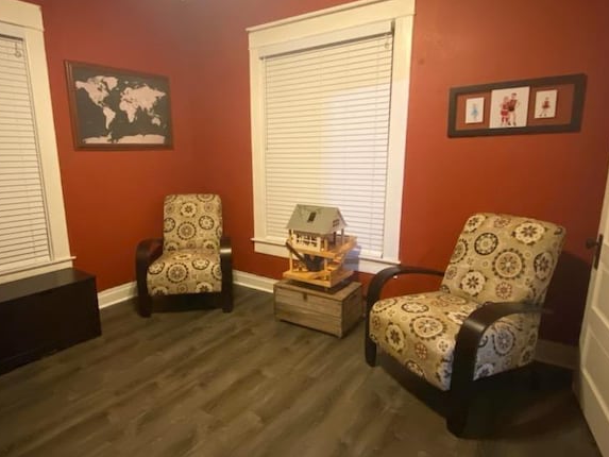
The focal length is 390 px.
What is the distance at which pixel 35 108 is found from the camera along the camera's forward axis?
2.67 metres

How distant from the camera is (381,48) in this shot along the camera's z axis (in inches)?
108

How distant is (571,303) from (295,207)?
1.90 meters

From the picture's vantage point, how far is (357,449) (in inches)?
67.4

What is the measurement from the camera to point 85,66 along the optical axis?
289 cm

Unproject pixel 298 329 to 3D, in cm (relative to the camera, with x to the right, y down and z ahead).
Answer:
(-5, 75, 285)

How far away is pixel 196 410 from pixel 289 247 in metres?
1.30

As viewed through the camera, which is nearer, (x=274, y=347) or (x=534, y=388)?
(x=534, y=388)

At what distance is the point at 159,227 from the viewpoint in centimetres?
361

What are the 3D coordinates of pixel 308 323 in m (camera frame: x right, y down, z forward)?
(0.03, 0.70, 2.83)

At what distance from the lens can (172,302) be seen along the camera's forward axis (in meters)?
3.30

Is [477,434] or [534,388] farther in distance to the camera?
[534,388]

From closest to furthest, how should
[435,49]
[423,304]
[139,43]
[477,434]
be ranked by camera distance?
[477,434]
[423,304]
[435,49]
[139,43]

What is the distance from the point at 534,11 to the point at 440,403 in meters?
2.20

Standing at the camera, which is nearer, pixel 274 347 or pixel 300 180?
pixel 274 347

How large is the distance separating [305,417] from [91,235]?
7.44 ft

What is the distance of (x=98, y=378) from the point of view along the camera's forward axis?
220 cm

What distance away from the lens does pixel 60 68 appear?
109 inches

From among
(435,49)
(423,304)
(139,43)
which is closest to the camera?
(423,304)

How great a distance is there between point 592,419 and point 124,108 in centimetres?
366

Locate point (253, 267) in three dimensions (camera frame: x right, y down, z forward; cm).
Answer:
(-50, 38, 371)

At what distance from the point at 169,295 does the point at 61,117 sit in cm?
164

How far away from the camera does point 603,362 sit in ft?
5.80
